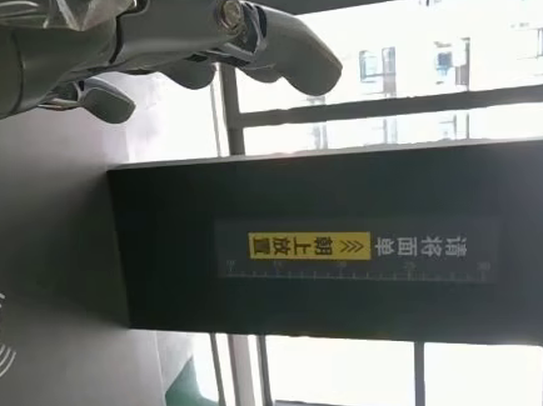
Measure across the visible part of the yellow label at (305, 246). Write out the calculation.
Real size ≈ 8.7 cm
Edges: (249, 246), (369, 246)
Size in the image = 369 - 249 = 120 px
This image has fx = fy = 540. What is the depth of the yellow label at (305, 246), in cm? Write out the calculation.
Distance from the camera = focal length * real size / size in the image = 540 * 8.7 / 120 = 39.1 cm
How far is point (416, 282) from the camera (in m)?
0.381
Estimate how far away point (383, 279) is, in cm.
38.7
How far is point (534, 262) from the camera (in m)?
0.357
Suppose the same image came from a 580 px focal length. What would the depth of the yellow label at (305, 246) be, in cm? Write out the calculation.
Distance from the camera = focal length * real size / size in the image = 580 * 8.7 / 120 = 42.0 cm
